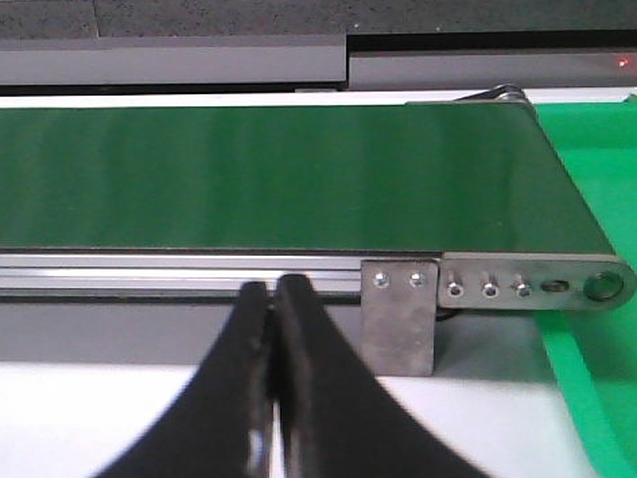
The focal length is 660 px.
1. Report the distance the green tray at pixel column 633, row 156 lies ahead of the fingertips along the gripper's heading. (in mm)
Still 348 millimetres.
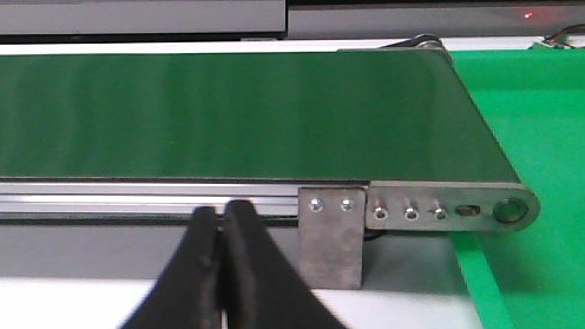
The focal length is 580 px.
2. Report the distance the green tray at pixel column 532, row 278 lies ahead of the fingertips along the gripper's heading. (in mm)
Still 163 millimetres.
